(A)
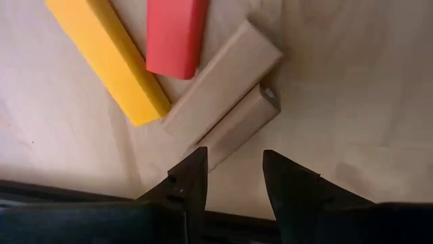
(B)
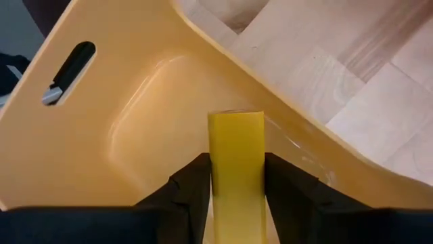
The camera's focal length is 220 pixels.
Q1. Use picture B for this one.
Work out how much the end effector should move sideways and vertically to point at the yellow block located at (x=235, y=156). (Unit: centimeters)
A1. 0.3cm left, then 1.0cm up

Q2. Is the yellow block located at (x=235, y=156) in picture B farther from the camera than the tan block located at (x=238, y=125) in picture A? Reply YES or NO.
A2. NO

